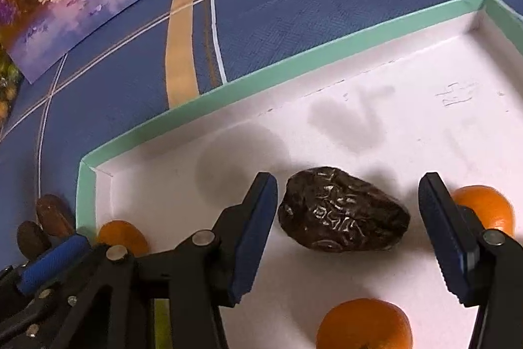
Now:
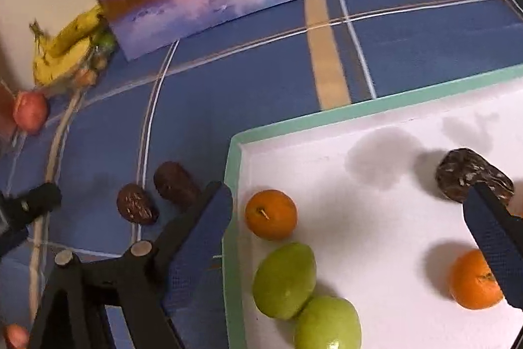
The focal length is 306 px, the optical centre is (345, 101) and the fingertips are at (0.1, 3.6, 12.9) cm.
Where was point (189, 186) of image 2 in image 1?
[61, 219]
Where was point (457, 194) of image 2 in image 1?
[306, 241]
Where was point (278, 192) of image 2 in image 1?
[121, 223]
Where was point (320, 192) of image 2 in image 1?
[171, 216]
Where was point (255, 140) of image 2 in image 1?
[106, 159]
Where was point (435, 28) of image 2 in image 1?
out of view
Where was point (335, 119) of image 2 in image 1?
[178, 121]
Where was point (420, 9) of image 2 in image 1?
out of view
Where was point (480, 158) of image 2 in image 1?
[345, 178]
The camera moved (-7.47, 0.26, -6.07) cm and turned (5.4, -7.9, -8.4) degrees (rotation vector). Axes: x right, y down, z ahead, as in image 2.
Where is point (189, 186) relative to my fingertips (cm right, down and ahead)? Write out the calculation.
In image 1: (61, 219)
Lens distortion: too large to triangulate
Estimated depth ≈ 22.2 cm
Right of the camera ≈ -12.9 cm
Down from the camera ≈ 7.0 cm
Offset = (right, down, depth) - fingertips = (-12.9, 7.0, 22.2) - (0.1, 3.6, 12.9) = (-13.0, 3.4, 9.3) cm
Between the fingers? no
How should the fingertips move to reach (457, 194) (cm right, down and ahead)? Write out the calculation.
In image 1: (306, 241)
Lens distortion: too large to triangulate
Estimated depth ≈ 17.9 cm
Right of the camera ≈ 7.1 cm
Down from the camera ≈ 6.0 cm
Offset = (right, down, depth) - fingertips = (7.1, 6.0, 17.9) - (0.1, 3.6, 12.9) = (7.0, 2.4, 5.0) cm
Between the fingers? no
